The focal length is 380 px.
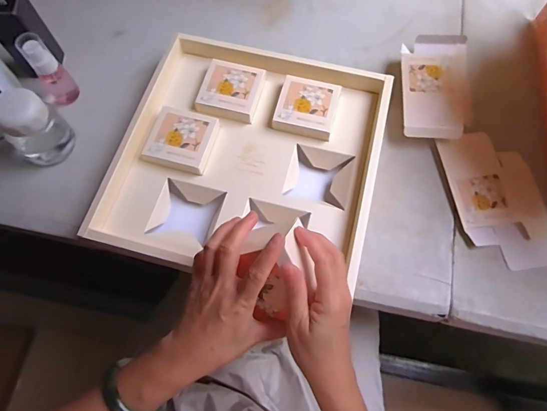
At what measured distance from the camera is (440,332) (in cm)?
114.4

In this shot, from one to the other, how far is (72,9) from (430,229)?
0.699 m

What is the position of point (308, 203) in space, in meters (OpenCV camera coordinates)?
(0.047, -0.002, 0.518)

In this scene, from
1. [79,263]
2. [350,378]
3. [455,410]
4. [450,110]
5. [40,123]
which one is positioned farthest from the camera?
[79,263]

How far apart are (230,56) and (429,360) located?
1029mm

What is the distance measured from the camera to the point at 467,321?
0.493m

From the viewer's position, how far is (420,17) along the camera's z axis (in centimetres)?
68.8

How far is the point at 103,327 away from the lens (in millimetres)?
1251

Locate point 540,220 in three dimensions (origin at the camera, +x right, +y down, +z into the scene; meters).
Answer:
(0.382, 0.021, 0.541)

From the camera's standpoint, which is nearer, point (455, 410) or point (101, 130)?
point (101, 130)

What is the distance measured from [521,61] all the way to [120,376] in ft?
2.459

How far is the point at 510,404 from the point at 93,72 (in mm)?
1307

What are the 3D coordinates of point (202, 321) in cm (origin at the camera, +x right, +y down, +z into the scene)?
(-6.7, 10.8, 35.5)

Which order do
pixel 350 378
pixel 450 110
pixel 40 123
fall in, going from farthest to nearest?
pixel 450 110 > pixel 40 123 > pixel 350 378

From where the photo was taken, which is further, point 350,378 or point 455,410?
point 455,410

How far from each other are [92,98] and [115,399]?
0.479m

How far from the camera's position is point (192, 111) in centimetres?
56.7

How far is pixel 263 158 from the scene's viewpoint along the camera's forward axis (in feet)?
1.779

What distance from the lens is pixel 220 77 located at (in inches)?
22.60

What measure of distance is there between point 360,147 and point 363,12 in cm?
31.6

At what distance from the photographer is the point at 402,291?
50.7cm

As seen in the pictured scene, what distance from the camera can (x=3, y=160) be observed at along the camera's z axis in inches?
23.30

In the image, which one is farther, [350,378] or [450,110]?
[450,110]
